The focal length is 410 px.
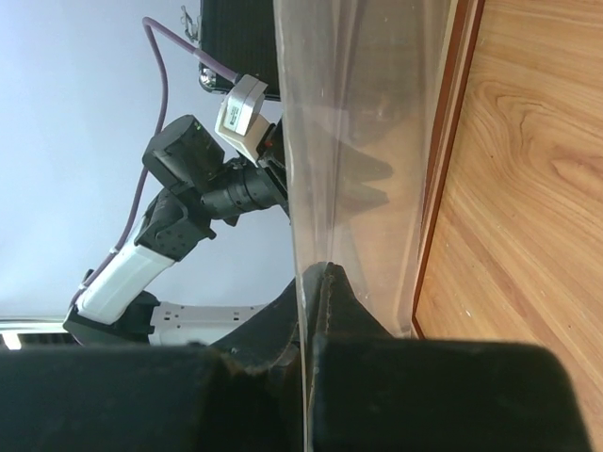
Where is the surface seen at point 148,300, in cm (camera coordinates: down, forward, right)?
(11.5, 64.3, -23.4)

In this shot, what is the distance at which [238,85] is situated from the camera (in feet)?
1.228

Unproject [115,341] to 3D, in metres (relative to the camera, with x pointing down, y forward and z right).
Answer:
(0.163, 0.593, -0.261)

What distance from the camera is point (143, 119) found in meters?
0.808

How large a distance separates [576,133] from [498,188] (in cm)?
8.0

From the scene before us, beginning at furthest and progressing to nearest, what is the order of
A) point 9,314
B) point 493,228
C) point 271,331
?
point 9,314, point 493,228, point 271,331

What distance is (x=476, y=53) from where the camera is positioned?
319mm

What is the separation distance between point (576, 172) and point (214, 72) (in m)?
0.322

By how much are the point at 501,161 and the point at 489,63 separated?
8.1cm

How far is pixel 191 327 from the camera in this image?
2.075 ft

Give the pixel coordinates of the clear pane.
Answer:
(363, 114)

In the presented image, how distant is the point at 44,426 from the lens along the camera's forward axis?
32mm

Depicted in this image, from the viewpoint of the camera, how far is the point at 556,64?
0.729ft

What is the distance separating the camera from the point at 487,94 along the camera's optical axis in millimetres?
299

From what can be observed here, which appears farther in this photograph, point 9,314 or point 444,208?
point 9,314

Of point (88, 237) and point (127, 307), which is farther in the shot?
point (88, 237)

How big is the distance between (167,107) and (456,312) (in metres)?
0.671

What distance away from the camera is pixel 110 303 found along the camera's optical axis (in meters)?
0.574
